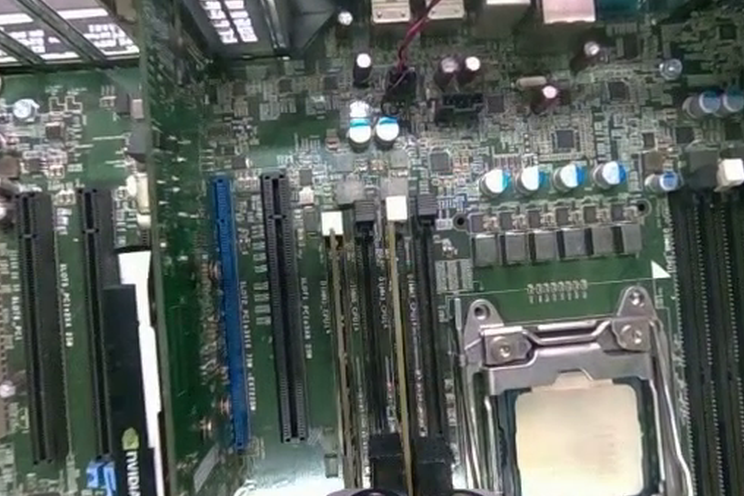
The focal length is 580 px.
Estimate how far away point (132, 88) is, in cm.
20.1
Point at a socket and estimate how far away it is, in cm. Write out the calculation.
Location: (579, 422)
Edges: (469, 426), (673, 410)
Size in pixels = sqrt((673 - 469)^2 + (426 - 410)^2) = 205 px
Real size: about 7.3 cm
Distance = focal length * real size / size in pixels = 580 * 7.3 / 205 = 20.7 cm
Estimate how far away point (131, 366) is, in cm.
13.0
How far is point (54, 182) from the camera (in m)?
0.198
